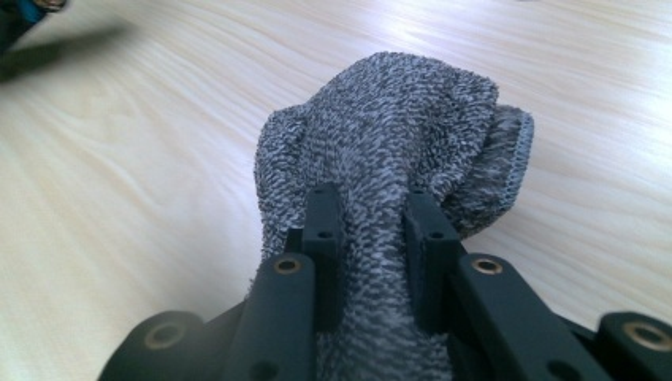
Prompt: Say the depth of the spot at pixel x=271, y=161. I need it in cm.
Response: 11.6 centimetres

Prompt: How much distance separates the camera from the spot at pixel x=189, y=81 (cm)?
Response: 24.1 centimetres

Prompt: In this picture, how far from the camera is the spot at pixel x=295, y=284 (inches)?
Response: 2.5 inches

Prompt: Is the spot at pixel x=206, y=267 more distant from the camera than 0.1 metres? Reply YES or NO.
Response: YES

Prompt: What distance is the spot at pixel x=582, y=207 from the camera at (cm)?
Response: 15.1 centimetres

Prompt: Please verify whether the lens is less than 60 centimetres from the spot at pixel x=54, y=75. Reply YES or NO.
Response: YES

